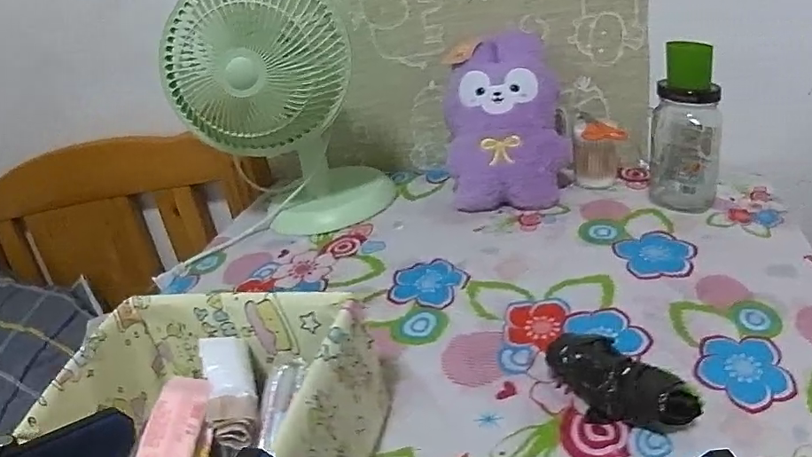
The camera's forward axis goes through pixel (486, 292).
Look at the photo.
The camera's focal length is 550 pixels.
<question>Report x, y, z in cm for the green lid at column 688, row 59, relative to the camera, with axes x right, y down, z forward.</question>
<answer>21.2, -25.5, 49.8</answer>
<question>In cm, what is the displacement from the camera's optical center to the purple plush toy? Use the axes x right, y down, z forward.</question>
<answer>3.0, -17.0, 58.9</answer>
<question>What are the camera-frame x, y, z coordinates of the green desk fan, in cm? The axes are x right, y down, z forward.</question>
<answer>-22.4, -24.8, 46.0</answer>
